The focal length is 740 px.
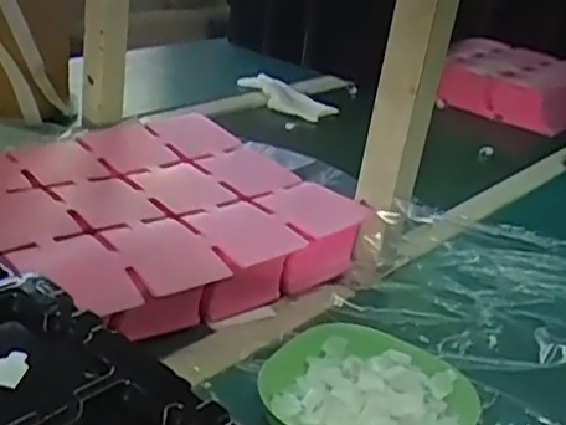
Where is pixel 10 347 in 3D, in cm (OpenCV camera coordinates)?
(-15.5, 7.6, 41.7)

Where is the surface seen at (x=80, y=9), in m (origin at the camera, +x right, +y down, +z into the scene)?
(-0.281, -0.281, 1.020)

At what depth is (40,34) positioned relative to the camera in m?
1.08

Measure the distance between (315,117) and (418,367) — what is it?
0.70 m

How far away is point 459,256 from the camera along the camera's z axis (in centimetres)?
74.0

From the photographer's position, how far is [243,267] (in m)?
0.61

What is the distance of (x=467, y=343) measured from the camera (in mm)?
647

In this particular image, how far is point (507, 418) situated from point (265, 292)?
224 mm

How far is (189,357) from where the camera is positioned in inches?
22.59

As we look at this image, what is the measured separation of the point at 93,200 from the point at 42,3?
0.49 m

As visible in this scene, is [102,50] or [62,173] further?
[102,50]

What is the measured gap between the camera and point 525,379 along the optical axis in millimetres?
599

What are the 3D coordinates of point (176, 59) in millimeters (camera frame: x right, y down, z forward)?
(-209, -302, 1459)

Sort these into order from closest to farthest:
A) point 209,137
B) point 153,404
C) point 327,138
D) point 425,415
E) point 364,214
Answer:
point 153,404 → point 425,415 → point 364,214 → point 209,137 → point 327,138

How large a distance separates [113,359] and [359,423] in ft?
0.63

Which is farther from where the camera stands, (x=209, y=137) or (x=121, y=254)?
(x=209, y=137)

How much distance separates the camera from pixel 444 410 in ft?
1.81

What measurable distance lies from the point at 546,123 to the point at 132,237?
1.28 metres

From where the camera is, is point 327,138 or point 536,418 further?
point 327,138

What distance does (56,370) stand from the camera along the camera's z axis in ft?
1.32

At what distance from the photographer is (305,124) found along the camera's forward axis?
1.21 m

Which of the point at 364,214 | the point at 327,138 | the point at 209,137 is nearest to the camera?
the point at 364,214

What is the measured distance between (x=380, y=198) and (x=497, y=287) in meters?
0.16
